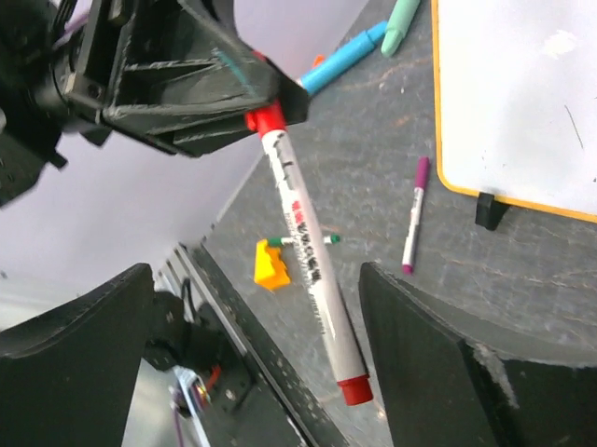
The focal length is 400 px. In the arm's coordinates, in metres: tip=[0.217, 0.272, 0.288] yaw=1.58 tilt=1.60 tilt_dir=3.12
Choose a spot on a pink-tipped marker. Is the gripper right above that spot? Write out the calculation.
Pink-tipped marker: at (423, 168)
Going straight down, the gripper lands at: (527, 423)
Gap right in the image ≈ 0.004 m
Gap up in the image ≈ 0.269 m
Image right, in the arm's axes = (cos(yaw), sin(yaw)) = (cos(1.58), sin(1.58)) = (-0.009, 1.000)
Image up, in the arm's axes = (-sin(yaw), cos(yaw)) = (-1.000, -0.009)
Move = gap right × image right + gap up × image up = 0.004 × (-0.009, 1.000) + 0.269 × (-1.000, -0.009) = (-0.269, 0.002) m
Target = tip + move = (0.217, 0.272) + (-0.269, 0.002) = (-0.052, 0.274) m
Length of the move = √((-0.269)² + 0.002²) = 0.269 m
Lined up (within 0.02 m)? 0.269 ≥ 0.02, so no
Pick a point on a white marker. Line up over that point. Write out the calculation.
White marker: at (266, 121)
Going straight down, the gripper lands at: (527, 423)
Gap right in the image ≈ 0.026 m, ignoring height (the point only appears left of the landing spot because of the viewpoint)
Gap up in the image ≈ 0.046 m
Image right, in the arm's axes = (cos(yaw), sin(yaw)) = (cos(1.58), sin(1.58)) = (-0.009, 1.000)
Image up, in the arm's axes = (-sin(yaw), cos(yaw)) = (-1.000, -0.009)
Move = gap right × image right + gap up × image up = 0.026 × (-0.009, 1.000) + 0.046 × (-1.000, -0.009) = (-0.046, 0.026) m
Target = tip + move = (0.217, 0.272) + (-0.046, 0.026) = (0.171, 0.298) m
Length of the move = √((-0.046)² + 0.026²) = 0.053 m
Lined up to begin with (within 0.02 m)? 0.053 ≥ 0.02, so no
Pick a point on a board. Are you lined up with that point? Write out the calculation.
Board: at (546, 67)
Going straight down, the gripper lands at: (527, 423)
Gap right in the image ≈ 0.134 m
Gap up in the image ≈ 0.193 m
Image right, in the arm's axes = (cos(yaw), sin(yaw)) = (cos(1.58), sin(1.58)) = (-0.009, 1.000)
Image up, in the arm's axes = (-sin(yaw), cos(yaw)) = (-1.000, -0.009)
Move = gap right × image right + gap up × image up = 0.134 × (-0.009, 1.000) + 0.193 × (-1.000, -0.009) = (-0.194, 0.132) m
Target = tip + move = (0.217, 0.272) + (-0.194, 0.132) = (0.023, 0.404) m
Length of the move = √((-0.194)² + 0.132²) = 0.235 m
Lined up (within 0.02 m)? 0.235 ≥ 0.02, so no
